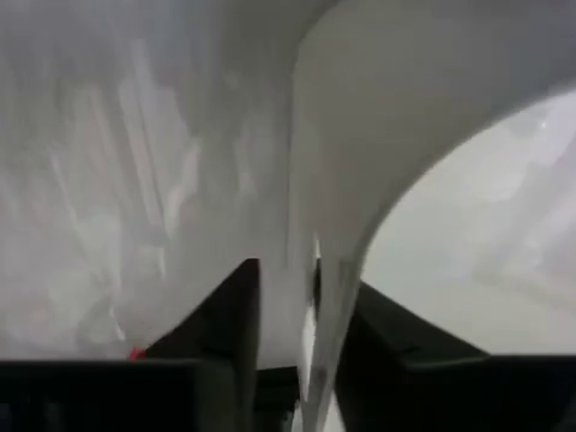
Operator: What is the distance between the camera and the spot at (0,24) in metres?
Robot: 0.098 m or so.
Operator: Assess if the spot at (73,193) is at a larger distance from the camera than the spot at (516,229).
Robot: No
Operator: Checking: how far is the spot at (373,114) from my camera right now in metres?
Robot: It's 0.093 m away.
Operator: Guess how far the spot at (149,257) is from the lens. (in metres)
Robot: 0.158 m, roughly.
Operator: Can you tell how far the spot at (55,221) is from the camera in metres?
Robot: That's 0.139 m.
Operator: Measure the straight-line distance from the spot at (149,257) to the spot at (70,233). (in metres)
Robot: Straight line: 0.032 m.
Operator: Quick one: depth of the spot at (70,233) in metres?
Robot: I'd estimate 0.144 m.
